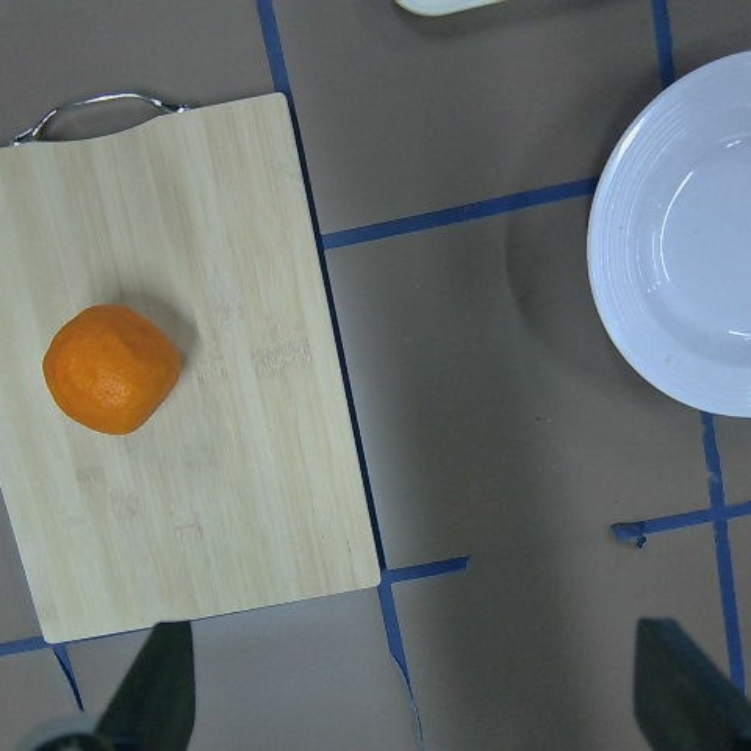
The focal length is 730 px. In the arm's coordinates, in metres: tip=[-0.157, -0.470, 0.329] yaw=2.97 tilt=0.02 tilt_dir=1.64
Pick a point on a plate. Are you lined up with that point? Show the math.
Plate: pixel (717, 233)
Spot straight below the gripper: (371, 399)
Offset right in the picture ~ 0.225 m
Offset up in the picture ~ 0.106 m
Picture right, in the arm's axes = (cos(yaw), sin(yaw)) = (cos(2.97), sin(2.97)) = (-0.985, 0.171)
Picture up, in the arm's axes = (-sin(yaw), cos(yaw)) = (-0.171, -0.985)
Move = offset right * picture right + offset up * picture up = 0.225 * (-0.985, 0.171) + 0.106 * (-0.171, -0.985) = (-0.240, -0.066) m
Goal = tip + move = (-0.157, -0.470) + (-0.240, -0.066) = (-0.397, -0.536) m
Distance to move = sqrt((-0.240)**2 + (-0.066)**2) = 0.249 m
Lined up (within 0.02 m)? 0.249 >= 0.02, so no
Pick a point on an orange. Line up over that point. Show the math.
Orange: pixel (113, 366)
Spot straight below the gripper: (371, 399)
Offset right in the picture ~ -0.151 m
Offset up in the picture ~ 0.033 m
Picture right, in the arm's axes = (cos(yaw), sin(yaw)) = (cos(2.97), sin(2.97)) = (-0.985, 0.171)
Picture up, in the arm's axes = (-sin(yaw), cos(yaw)) = (-0.171, -0.985)
Move = offset right * picture right + offset up * picture up = -0.151 * (-0.985, 0.171) + 0.033 * (-0.171, -0.985) = (0.143, -0.058) m
Goal = tip + move = (-0.157, -0.470) + (0.143, -0.058) = (-0.014, -0.528) m
Distance to move = sqrt(0.143**2 + (-0.058)**2) = 0.154 m
Lined up already (within 0.02 m)? 0.154 >= 0.02, so no
